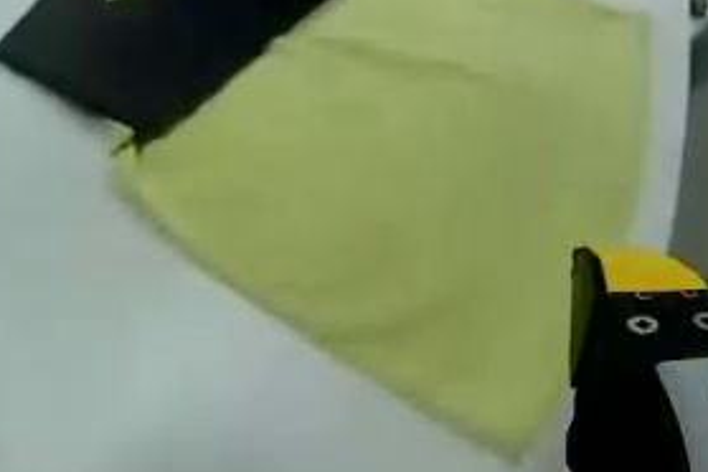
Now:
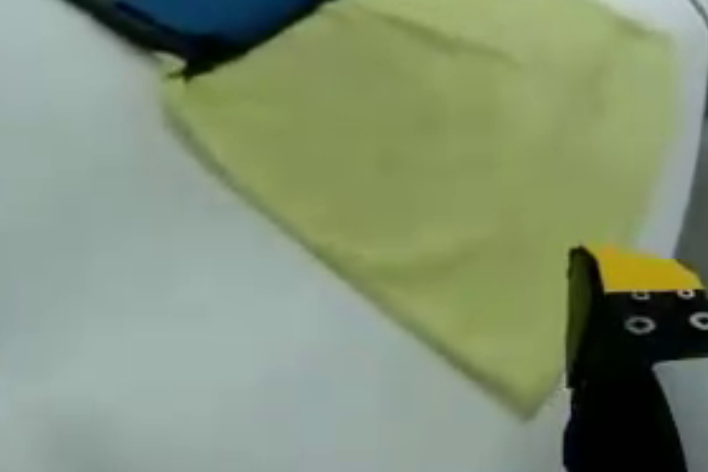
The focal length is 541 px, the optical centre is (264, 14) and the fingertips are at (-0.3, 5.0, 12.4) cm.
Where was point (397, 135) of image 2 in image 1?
[359, 180]
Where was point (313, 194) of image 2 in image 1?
[279, 258]
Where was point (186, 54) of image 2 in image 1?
[134, 121]
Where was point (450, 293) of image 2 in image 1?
[428, 347]
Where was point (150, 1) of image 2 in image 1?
[97, 62]
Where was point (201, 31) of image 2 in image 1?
[151, 90]
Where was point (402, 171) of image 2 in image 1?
[367, 220]
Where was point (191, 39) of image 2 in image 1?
[141, 100]
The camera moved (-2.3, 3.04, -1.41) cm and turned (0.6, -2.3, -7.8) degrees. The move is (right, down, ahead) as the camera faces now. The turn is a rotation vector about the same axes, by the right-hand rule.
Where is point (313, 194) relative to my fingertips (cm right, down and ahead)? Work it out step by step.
Same point in image 1: (279, 258)
Lens distortion: too large to triangulate
Estimated depth: about 24.0 cm
Right of the camera: about 2.3 cm
Down from the camera: about 8.3 cm
From the fingertips = (right, down, depth) - fingertips = (2.3, 8.3, 24.0) - (-0.3, 5.0, 12.4) = (2.6, 3.3, 11.6) cm
Between the fingers? no
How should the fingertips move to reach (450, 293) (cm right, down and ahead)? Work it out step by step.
Same point in image 1: (428, 347)
Lens distortion: too large to triangulate
Estimated depth: about 19.8 cm
Right of the camera: about 7.9 cm
Down from the camera: about 11.8 cm
From the fingertips = (right, down, depth) - fingertips = (7.9, 11.8, 19.8) - (-0.3, 5.0, 12.4) = (8.2, 6.8, 7.4) cm
Between the fingers? no
